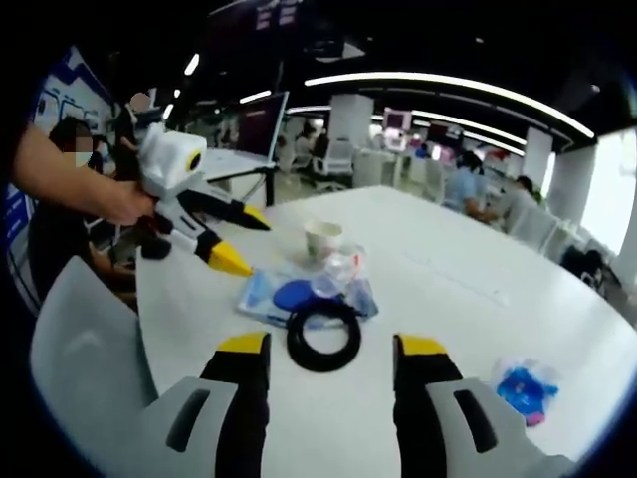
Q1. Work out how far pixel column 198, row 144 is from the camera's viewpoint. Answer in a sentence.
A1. The distance from the camera to pixel column 198, row 144 is 181 mm.

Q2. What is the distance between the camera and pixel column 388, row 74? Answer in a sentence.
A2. Looking through the camera, pixel column 388, row 74 is about 3105 mm away.

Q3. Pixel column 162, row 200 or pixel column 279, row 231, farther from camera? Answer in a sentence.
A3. Ranking pixel column 162, row 200 and pixel column 279, row 231 by depth, the farther comes out as pixel column 279, row 231.

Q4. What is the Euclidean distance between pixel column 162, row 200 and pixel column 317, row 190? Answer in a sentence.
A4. The Euclidean distance from pixel column 162, row 200 to pixel column 317, row 190 measures 3437 mm.

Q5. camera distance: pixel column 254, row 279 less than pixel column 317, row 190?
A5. yes

